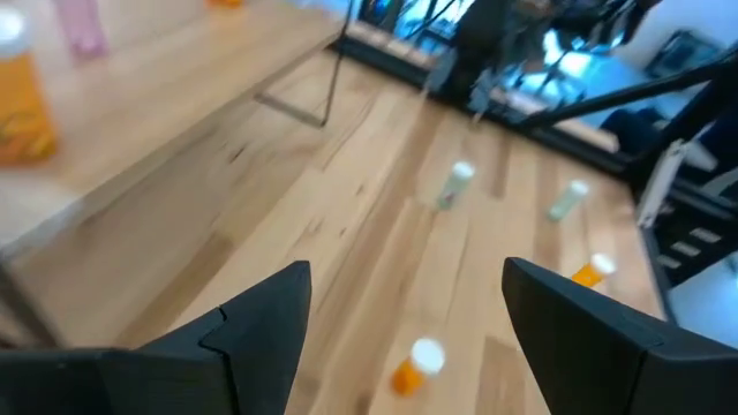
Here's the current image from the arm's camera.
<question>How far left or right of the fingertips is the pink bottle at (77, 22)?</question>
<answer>Estimate: 22.3 centimeters left.</answer>
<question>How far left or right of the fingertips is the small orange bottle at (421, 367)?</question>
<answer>Estimate: 2.5 centimeters right.</answer>
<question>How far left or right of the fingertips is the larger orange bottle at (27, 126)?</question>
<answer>Estimate: 18.4 centimeters left.</answer>
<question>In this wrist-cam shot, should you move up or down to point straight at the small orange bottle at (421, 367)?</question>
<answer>Down from the camera's view.</answer>
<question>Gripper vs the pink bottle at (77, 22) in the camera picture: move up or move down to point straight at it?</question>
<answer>Camera frame says up.</answer>
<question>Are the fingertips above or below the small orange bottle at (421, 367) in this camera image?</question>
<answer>The fingertips appear above the small orange bottle at (421, 367) in the camera image.</answer>
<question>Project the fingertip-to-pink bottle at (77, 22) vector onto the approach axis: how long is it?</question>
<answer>19.8 centimeters forward.</answer>
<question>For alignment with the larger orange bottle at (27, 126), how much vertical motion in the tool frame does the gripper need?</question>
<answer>The larger orange bottle at (27, 126) is 3.2 centimeters up.</answer>
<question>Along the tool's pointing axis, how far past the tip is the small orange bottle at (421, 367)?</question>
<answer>I'd say 12.3 centimeters.</answer>
